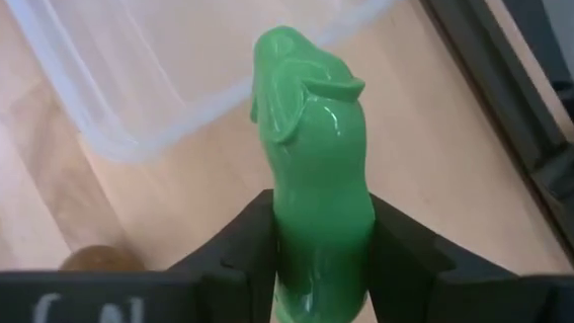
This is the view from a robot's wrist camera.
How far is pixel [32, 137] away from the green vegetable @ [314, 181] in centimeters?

24.9

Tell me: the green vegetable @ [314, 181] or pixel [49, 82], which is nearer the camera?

green vegetable @ [314, 181]

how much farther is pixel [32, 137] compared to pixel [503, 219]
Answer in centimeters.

5.1

